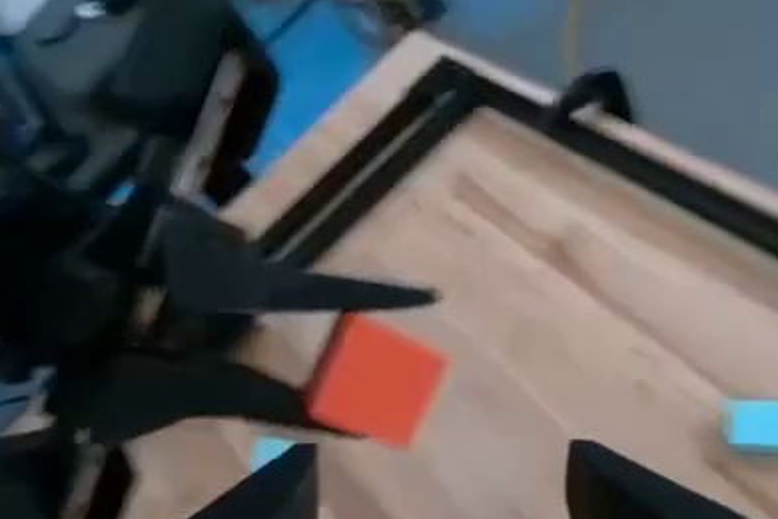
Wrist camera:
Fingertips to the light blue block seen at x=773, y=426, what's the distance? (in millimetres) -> It measures 356 millimetres.
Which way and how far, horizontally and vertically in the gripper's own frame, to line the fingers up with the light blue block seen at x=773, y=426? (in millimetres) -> It's 220 millimetres right and 120 millimetres down.
